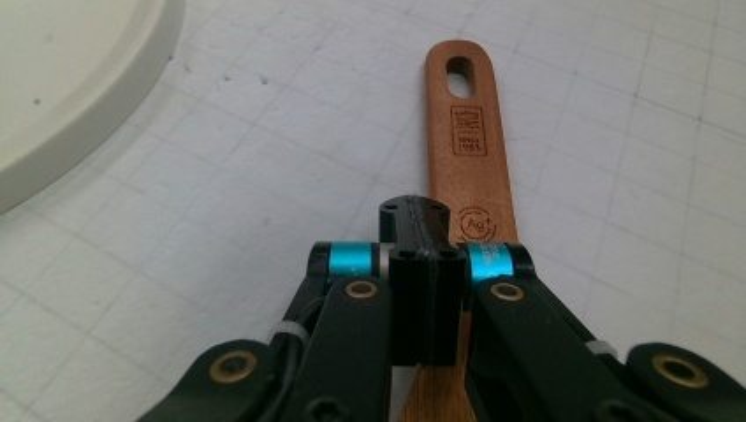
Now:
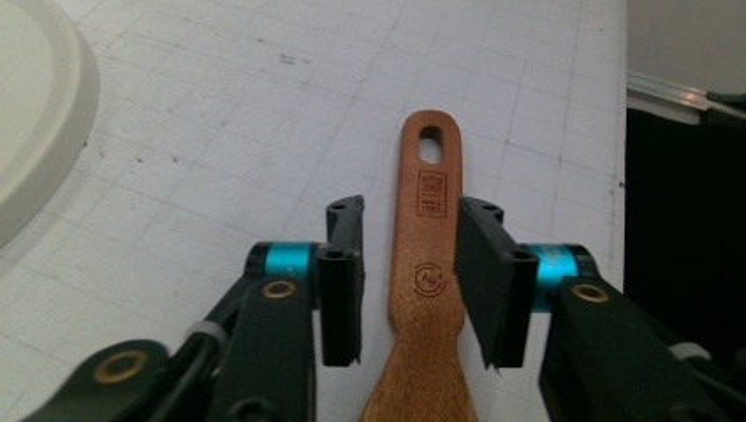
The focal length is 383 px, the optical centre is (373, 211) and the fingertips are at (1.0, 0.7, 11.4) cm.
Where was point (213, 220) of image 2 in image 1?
[306, 148]
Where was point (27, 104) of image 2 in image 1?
[116, 9]
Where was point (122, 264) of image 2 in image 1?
[209, 185]
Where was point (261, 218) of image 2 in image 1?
[358, 151]
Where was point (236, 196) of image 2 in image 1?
[331, 125]
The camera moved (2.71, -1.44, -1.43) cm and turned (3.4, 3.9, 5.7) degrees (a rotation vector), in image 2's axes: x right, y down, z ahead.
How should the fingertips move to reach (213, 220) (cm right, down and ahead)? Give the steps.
Same point in image 1: (306, 148)
Lens distortion: small
With the camera's turn undone = (306, 148) rotated by (-3.4, -3.9, -5.7) degrees = (275, 179)
Disparity in x = 275 - 213 = 62 px
Pixels from centre = 275 - 373 = -98 px
Depth = (focal length * move right - pixels from centre * move ahead) / disparity = (383 * 2.71 - (-98) * (-1.43)) / 62 = (1037.93 - 140.14) / 62 = 897.79 / 62 = 14.5 cm
Right of the camera = (x - centre x) * depth / focal length = (213 - 373) * 14.5 / 383 = -6.1 cm
Down from the camera = (y - centre y) * depth / focal length = (220 - 211) * 14.5 / 383 = 0.3 cm
Offset = (right, down, depth) - fingertips = (-6.1, 0.3, 14.5) - (1.0, 0.7, 11.4) = (-7.1, -0.4, 3.1) cm
If I closed now, would that point be between the fingertips? no
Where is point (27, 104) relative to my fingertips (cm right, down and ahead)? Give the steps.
Same point in image 1: (116, 9)
Lens distortion: small
With the camera's turn undone = (116, 9) rotated by (-3.4, -3.9, -5.7) degrees = (66, 56)
Disparity in y = 56 - 104 = -48 px
Pixels from centre = 56 - 211 = -155 px
Depth = (focal length * move down - pixels from centre * move ahead) / disparity = (383 * (-1.44) - (-155) * (-1.43)) / (-48) = (-551.52 - 221.65) / (-48) = -773.17 / (-48) = 16.1 cm
Right of the camera: about -14.7 cm
Down from the camera: about -4.5 cm
Offset = (right, down, depth) - fingertips = (-14.7, -4.5, 16.1) - (1.0, 0.7, 11.4) = (-15.7, -5.2, 4.7) cm
If I closed now, would that point be between the fingertips? no
